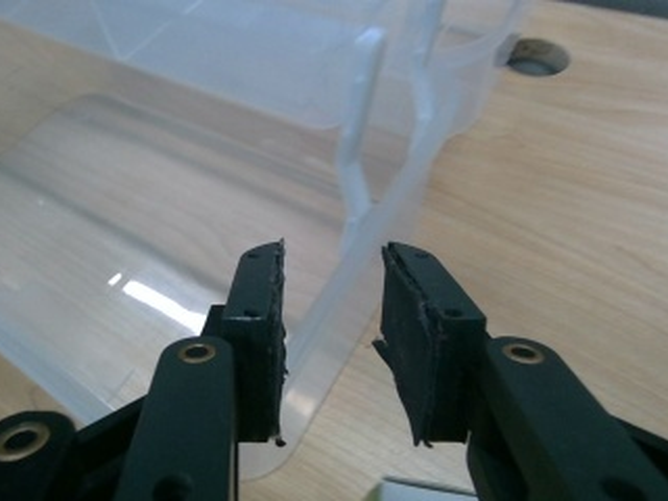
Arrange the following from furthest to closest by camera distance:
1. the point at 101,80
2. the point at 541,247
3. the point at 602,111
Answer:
the point at 101,80 → the point at 602,111 → the point at 541,247

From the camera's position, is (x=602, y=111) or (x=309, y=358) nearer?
(x=309, y=358)

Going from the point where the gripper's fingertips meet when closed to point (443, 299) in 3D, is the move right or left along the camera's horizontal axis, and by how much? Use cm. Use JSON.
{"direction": "right", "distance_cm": 2.0}

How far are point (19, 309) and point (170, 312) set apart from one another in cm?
9.3

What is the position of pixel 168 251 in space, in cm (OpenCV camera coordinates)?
(-10.2, 0.1, 27.1)

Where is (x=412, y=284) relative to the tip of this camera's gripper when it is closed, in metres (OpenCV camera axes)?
(0.016, 0.000, -0.024)

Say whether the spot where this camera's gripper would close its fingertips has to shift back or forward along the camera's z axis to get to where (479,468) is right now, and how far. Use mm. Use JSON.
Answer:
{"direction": "back", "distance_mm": 40}

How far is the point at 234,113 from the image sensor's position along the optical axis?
341mm

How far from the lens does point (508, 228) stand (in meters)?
0.274

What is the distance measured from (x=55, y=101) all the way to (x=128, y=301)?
0.730 ft

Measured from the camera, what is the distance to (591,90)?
13.43 inches

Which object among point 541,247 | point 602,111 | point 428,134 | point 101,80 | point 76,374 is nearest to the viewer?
point 428,134

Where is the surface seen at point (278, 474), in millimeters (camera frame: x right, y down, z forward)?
(-25, 100, 201)

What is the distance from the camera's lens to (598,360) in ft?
0.751

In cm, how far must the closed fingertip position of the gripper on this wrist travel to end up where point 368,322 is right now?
13.5

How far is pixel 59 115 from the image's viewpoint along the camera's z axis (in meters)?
0.349

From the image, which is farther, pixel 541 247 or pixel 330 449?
pixel 541 247

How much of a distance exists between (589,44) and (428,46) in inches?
10.57

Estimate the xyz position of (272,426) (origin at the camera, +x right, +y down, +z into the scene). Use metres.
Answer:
(-0.011, 0.031, 0.079)

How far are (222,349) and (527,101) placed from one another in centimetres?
33.3

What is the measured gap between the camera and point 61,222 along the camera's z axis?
0.942ft

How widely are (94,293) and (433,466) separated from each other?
20.4 centimetres

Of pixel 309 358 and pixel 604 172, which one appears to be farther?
pixel 604 172

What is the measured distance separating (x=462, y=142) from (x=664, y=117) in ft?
0.444

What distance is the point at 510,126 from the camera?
1.060 ft

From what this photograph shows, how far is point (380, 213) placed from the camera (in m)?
0.157

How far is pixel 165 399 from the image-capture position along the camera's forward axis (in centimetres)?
5.8
